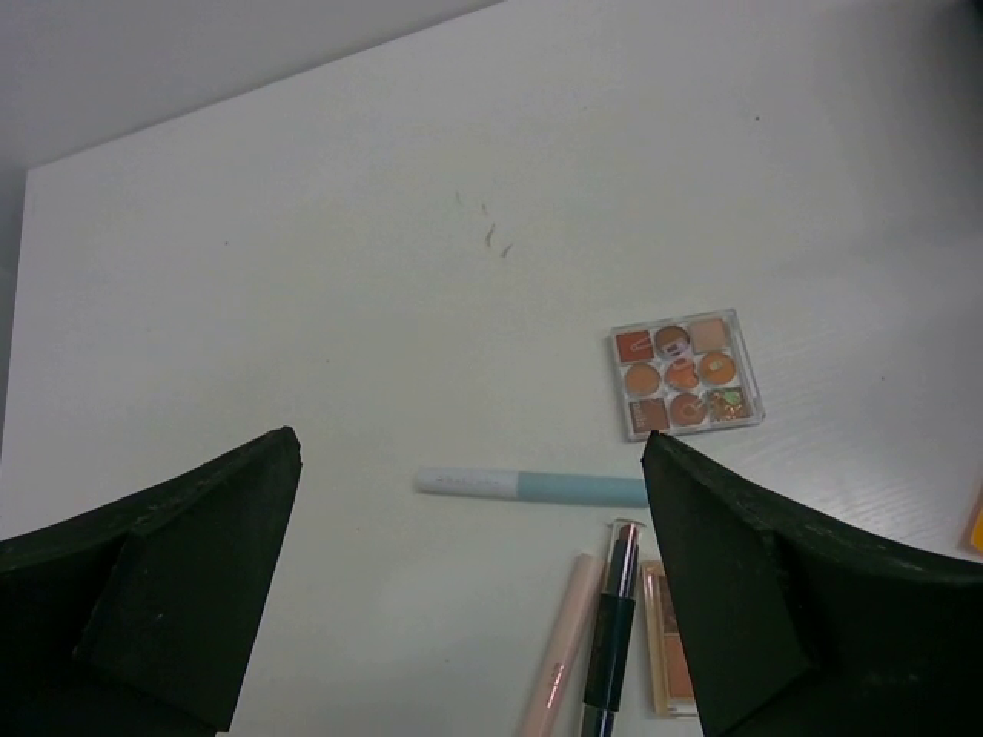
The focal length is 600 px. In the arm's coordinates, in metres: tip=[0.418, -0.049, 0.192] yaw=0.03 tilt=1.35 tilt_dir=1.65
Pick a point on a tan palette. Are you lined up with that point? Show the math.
Tan palette: at (684, 367)
Going straight down, the gripper lands at: (551, 562)
Error right in the picture ≈ 0.078 m
Error up in the picture ≈ 0.099 m
Picture right, in the arm's axes = (cos(yaw), sin(yaw)) = (cos(0.03), sin(0.03)) = (1.000, 0.030)
Picture up, in the arm's axes = (-sin(yaw), cos(yaw)) = (-0.030, 1.000)
Move = error right * picture right + error up * picture up = 0.078 * (1.000, 0.030) + 0.099 * (-0.030, 1.000) = (0.075, 0.101) m
New position = tip + move = (0.418, -0.049) + (0.075, 0.101) = (0.493, 0.052) m
Distance to move = sqrt(0.075^2 + 0.101^2) = 0.126 m
Lined up (within 0.02 m)? 0.126 >= 0.02, so no
